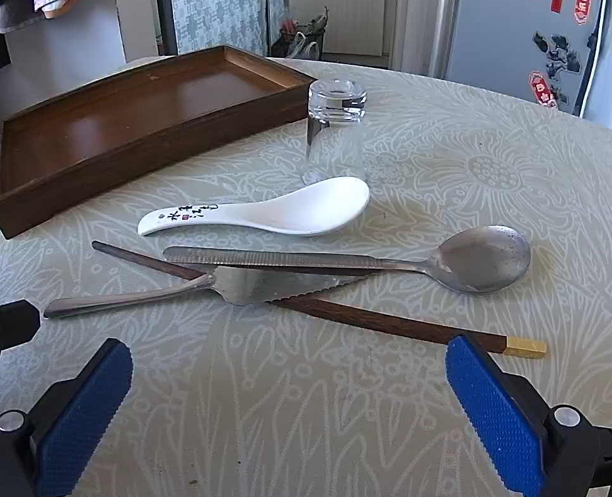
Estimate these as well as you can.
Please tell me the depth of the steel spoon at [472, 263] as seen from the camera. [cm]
Its depth is about 18 cm.
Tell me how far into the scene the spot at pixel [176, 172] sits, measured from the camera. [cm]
Estimated at 26 cm.
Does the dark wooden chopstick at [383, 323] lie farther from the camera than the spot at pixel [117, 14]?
No.
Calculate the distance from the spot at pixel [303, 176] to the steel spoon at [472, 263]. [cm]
Approximately 13 cm.
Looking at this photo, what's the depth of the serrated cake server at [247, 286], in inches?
Looks like 7 in.
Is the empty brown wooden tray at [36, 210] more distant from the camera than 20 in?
No.
